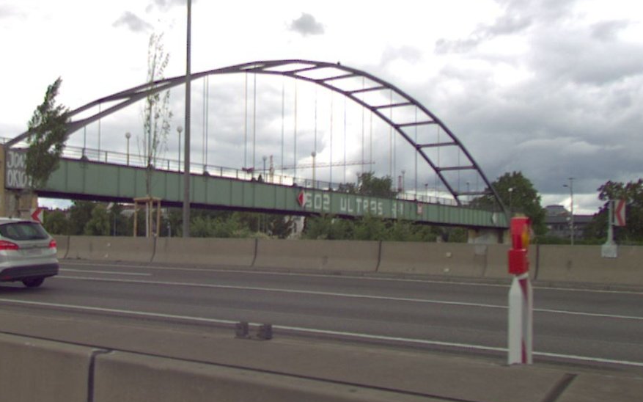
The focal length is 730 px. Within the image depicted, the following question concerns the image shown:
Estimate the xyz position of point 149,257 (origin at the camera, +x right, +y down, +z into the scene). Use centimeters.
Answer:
(-508, 163, 2122)

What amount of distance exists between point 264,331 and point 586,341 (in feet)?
12.0

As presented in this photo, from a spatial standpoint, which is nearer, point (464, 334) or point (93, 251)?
point (464, 334)

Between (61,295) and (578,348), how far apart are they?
8964mm

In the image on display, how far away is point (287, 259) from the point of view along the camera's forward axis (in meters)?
19.2

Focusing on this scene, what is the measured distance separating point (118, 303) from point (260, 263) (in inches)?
302

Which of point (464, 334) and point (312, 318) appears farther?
point (312, 318)

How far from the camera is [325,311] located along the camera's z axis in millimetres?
11385

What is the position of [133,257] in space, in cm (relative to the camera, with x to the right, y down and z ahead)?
(-564, 166, 2144)

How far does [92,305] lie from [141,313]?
57.5 inches

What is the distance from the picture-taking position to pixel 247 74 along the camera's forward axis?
66.1m

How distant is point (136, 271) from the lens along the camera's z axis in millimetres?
19329

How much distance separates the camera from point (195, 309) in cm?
1143

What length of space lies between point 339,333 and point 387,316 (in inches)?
72.9

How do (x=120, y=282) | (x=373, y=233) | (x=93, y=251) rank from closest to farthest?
(x=93, y=251), (x=120, y=282), (x=373, y=233)

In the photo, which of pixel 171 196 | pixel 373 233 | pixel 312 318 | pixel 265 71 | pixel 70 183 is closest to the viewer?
pixel 312 318

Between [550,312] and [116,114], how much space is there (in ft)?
126

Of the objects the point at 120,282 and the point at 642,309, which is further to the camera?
the point at 120,282

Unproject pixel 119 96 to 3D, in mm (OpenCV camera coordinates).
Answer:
(-14948, -7651, 52992)

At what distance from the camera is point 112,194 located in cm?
4538

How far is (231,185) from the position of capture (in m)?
55.7

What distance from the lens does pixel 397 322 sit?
10.3m

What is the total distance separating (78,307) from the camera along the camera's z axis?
11.7 m
